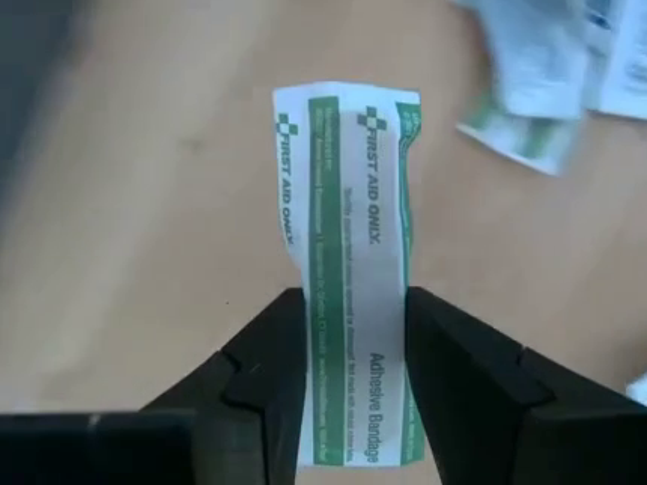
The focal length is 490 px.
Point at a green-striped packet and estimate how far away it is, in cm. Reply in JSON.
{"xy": [533, 140], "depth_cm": 15.7}
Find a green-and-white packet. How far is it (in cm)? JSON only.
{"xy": [349, 124], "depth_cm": 10.0}
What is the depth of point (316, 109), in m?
0.10
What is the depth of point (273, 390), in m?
0.06
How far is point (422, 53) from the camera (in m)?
0.16
